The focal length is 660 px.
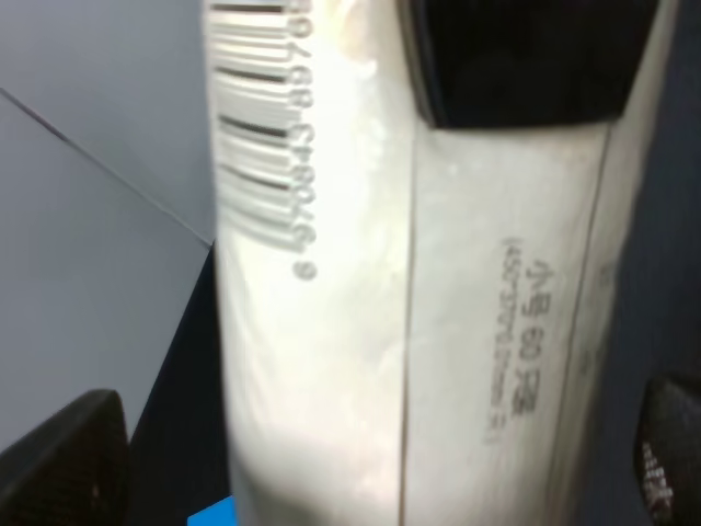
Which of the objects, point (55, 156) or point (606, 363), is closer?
point (606, 363)

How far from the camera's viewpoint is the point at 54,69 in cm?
51.0

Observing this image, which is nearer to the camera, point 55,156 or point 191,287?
point 55,156

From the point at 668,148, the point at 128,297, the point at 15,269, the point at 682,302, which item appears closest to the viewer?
the point at 682,302

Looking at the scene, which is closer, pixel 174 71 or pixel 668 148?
pixel 668 148

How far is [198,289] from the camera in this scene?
590mm

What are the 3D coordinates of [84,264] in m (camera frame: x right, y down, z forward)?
(-0.209, 0.004, 0.528)

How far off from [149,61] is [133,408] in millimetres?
287

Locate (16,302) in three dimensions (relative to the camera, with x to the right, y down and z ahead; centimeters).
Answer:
(-24.6, 3.2, 49.7)

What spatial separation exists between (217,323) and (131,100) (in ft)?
0.644

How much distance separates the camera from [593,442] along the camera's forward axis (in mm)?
360

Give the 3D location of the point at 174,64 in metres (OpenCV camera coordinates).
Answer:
(-0.151, -0.167, 0.575)

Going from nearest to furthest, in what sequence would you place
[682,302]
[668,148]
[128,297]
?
[682,302]
[668,148]
[128,297]

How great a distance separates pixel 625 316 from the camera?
38.3cm

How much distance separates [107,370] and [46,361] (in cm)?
4.8

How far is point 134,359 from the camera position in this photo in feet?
1.824

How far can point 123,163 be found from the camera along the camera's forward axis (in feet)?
1.798

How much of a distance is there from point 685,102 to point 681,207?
7.2 cm

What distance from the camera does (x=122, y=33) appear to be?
1.775 feet

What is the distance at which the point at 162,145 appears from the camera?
570 mm

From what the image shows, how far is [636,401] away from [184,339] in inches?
14.24

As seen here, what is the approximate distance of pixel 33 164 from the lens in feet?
1.658

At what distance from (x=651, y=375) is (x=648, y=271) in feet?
0.208
